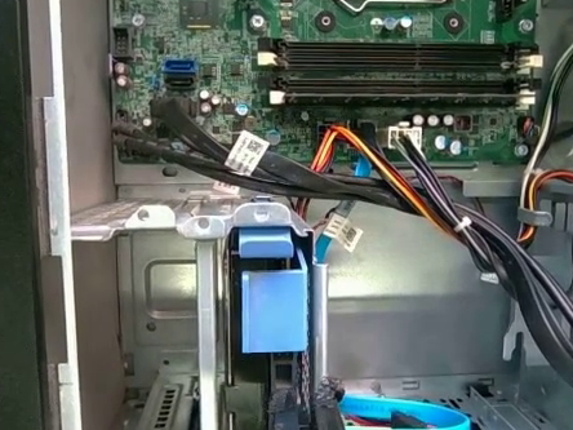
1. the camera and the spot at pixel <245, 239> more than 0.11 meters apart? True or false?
true
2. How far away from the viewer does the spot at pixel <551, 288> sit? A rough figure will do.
0.24 meters
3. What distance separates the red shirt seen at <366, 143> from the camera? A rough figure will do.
not in this picture
